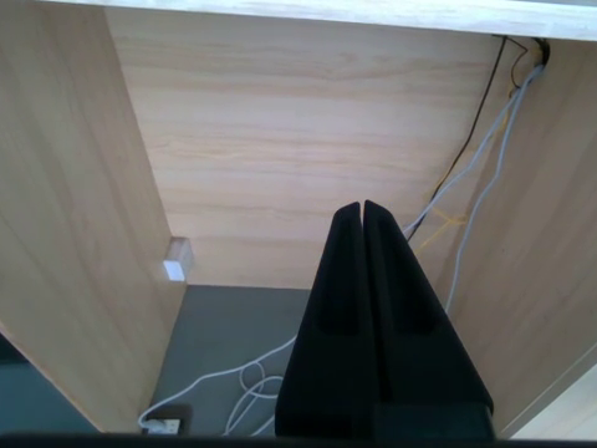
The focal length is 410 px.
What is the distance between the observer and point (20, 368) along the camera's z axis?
1017 mm

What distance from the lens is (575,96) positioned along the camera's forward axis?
577 millimetres

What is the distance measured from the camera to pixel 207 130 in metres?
0.852

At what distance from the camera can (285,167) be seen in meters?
0.900

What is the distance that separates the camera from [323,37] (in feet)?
2.335

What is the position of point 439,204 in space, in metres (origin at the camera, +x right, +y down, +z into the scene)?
(0.321, -0.042, 0.927)

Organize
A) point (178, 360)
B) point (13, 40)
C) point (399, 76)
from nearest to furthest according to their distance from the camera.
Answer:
point (13, 40) → point (399, 76) → point (178, 360)

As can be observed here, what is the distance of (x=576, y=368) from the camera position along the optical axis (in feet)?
1.765

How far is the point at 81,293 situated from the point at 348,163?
543 mm

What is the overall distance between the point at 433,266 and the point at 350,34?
0.629 m

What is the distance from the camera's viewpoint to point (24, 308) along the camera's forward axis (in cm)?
57.9

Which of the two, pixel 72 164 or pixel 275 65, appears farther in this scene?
pixel 275 65

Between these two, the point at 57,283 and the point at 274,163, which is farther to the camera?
the point at 274,163

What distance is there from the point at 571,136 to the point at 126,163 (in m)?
0.754

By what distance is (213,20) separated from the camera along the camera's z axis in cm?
71.2

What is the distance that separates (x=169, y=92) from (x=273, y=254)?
471 millimetres

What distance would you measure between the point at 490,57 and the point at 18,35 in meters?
0.689

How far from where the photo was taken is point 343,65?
2.427 ft

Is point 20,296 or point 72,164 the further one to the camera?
point 72,164

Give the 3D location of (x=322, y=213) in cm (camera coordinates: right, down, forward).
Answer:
(5.9, -2.3, 98.6)

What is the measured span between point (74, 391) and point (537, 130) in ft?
2.833

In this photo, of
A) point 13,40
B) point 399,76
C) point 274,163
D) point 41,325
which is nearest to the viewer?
point 13,40

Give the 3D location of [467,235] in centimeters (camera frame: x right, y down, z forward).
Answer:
(38.1, 2.8, 91.6)
